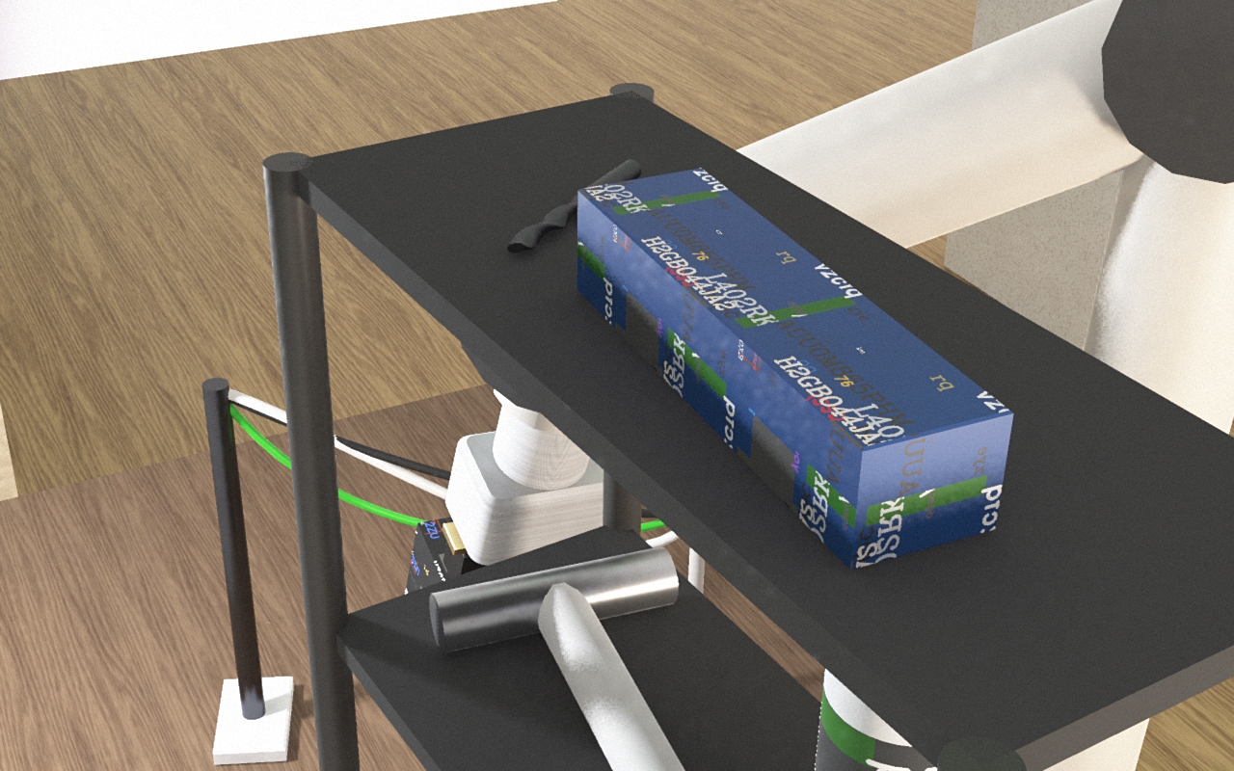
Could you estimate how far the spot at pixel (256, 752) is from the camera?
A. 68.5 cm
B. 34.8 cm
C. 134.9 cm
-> C
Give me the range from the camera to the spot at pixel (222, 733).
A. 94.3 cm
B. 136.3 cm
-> B
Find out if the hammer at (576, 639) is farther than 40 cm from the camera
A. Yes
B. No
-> A
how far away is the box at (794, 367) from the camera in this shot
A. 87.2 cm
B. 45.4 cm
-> B
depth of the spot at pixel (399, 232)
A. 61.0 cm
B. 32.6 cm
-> A
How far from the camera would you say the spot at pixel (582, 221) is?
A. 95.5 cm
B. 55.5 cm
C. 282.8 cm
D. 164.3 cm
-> B
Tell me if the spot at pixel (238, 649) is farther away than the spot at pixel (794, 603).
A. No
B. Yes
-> B
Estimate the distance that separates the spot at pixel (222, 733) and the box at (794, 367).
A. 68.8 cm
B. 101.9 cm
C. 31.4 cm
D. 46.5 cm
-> B
